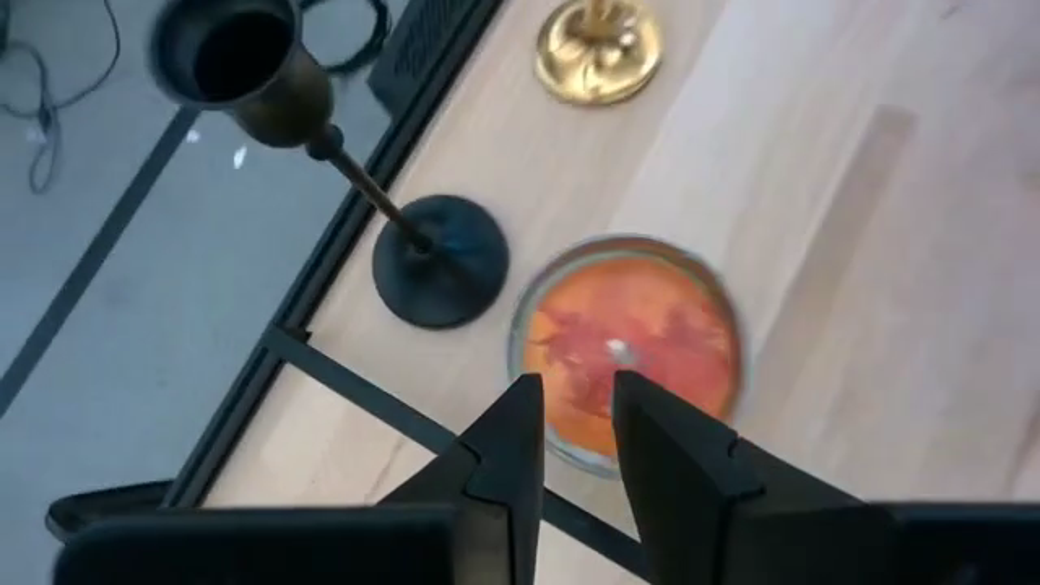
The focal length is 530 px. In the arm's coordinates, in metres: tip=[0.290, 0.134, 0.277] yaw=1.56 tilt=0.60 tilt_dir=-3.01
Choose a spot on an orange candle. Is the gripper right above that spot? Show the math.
Orange candle: at (626, 345)
Where the gripper would land: (575, 404)
Error right in the picture ≈ 0.017 m
Error up in the picture ≈ 0.018 m
Picture right, in the arm's axes = (cos(yaw), sin(yaw)) = (cos(1.56), sin(1.56)) = (0.011, 1.000)
Picture up, in the arm's axes = (-sin(yaw), cos(yaw)) = (-1.000, 0.011)
Move = error right × picture right + error up × picture up = 0.017 × (0.011, 1.000) + 0.018 × (-1.000, 0.011) = (-0.018, 0.017) m
Target = tip + move = (0.290, 0.134) + (-0.018, 0.017) = (0.272, 0.151) m
Distance to move = √((-0.018)² + 0.017²) = 0.025 m
Lined up (within 0.02 m)? 0.025 ≥ 0.02, so no
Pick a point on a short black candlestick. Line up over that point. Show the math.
Short black candlestick: at (426, 244)
Where the gripper would land: (575, 404)
Error right in the picture ≈ -0.065 m
Error up in the picture ≈ 0.073 m
Picture right, in the arm's axes = (cos(yaw), sin(yaw)) = (cos(1.56), sin(1.56)) = (0.011, 1.000)
Picture up, in the arm's axes = (-sin(yaw), cos(yaw)) = (-1.000, 0.011)
Move = error right × picture right + error up × picture up = -0.065 × (0.011, 1.000) + 0.073 × (-1.000, 0.011) = (-0.074, -0.064) m
Target = tip + move = (0.290, 0.134) + (-0.074, -0.064) = (0.216, 0.070) m
Distance to move = √((-0.074)² + (-0.064)²) = 0.098 m
Already lined up (within 0.02 m)? 0.098 ≥ 0.02, so no
